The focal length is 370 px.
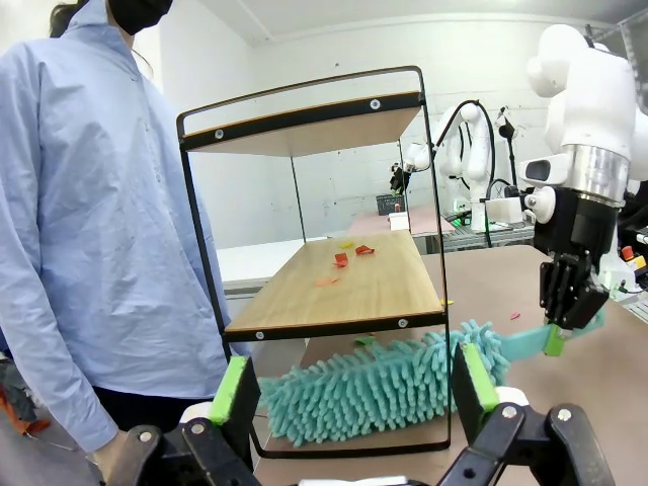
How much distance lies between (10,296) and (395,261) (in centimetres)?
46.8

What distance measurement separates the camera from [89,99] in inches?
14.86

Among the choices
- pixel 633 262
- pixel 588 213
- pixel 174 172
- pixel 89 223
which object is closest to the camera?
pixel 588 213

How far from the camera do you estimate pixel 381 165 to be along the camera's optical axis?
11.205ft

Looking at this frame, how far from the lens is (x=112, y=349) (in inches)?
15.95

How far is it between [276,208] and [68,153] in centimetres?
327.1

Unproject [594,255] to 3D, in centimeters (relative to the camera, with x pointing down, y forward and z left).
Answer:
(0.8, 30.3, -27.7)

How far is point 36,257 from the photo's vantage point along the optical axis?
337mm

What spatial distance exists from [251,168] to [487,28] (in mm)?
2761

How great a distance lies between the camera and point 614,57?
0.270 meters

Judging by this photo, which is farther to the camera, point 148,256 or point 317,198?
point 317,198

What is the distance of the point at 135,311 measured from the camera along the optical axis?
42.4 centimetres

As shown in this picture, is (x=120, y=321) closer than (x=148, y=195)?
Yes

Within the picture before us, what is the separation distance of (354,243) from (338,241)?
1.75 inches

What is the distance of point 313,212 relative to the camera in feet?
11.733

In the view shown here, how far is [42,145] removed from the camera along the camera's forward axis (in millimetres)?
335

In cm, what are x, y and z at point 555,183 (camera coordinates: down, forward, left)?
(-6.8, 32.7, -24.2)

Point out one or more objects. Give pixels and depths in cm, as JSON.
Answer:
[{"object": "shelf", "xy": [376, 296], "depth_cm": 36.4}]
